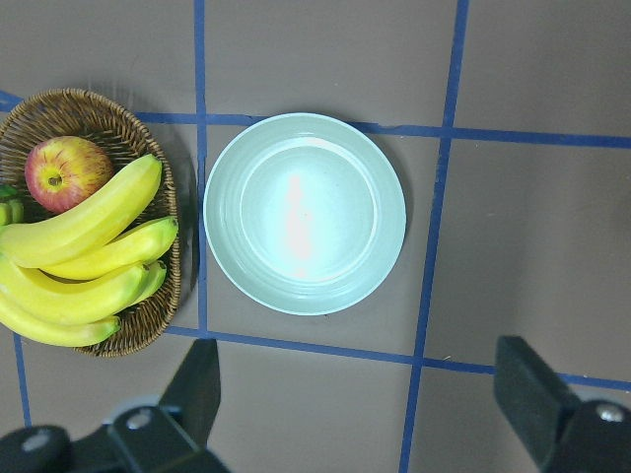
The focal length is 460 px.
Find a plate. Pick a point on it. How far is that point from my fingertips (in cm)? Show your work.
Where the fingertips would meet: at (355, 347), depth ≈ 15.9 cm
Plate: at (306, 204), depth ≈ 45.4 cm
Forward = object depth - fingertip depth = 45.4 - 15.9 = 29.5 cm
Right of the fingertips ≈ -2.8 cm
Down from the fingertips ≈ -6.9 cm
Total distance = √(forward² + right² + down²) = √(29.5² + (-2.8)² + (-6.9)²) = 30.4 cm
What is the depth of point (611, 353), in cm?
45.3
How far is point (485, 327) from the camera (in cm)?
46.6
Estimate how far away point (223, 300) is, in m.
0.502
